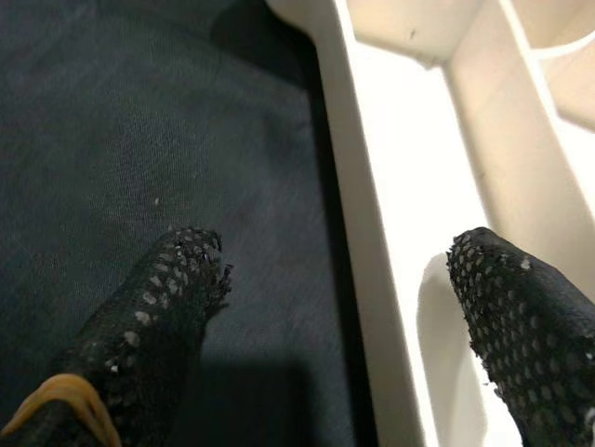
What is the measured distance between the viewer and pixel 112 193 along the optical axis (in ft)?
0.37

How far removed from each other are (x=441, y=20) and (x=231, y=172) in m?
0.10

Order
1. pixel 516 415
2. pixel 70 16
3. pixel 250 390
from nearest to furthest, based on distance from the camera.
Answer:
1. pixel 516 415
2. pixel 250 390
3. pixel 70 16

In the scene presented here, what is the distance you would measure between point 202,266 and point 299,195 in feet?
0.17

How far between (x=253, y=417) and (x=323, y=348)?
25 mm

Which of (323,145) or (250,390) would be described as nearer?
(250,390)

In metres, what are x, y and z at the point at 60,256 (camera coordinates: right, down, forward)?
(-0.064, 0.009, 0.101)

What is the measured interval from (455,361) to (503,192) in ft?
0.21

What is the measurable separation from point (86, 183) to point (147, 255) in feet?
0.15

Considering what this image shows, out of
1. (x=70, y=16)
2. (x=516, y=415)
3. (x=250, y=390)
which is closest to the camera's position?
(x=516, y=415)

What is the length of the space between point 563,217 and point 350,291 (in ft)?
0.22

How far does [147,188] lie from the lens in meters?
0.12

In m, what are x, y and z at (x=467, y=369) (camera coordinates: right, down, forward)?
(0.048, 0.042, 0.107)

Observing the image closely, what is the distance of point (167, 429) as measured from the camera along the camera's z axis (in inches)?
2.66

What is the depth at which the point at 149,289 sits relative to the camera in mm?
68

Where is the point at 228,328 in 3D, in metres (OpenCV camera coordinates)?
(-0.019, 0.029, 0.103)

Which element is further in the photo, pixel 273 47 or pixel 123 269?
pixel 273 47

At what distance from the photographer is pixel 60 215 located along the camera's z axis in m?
0.11

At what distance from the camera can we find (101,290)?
10.0 cm

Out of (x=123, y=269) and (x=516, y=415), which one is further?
(x=123, y=269)

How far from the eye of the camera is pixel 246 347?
102 millimetres

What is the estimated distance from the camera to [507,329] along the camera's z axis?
0.07 meters

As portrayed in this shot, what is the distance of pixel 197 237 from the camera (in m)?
0.09
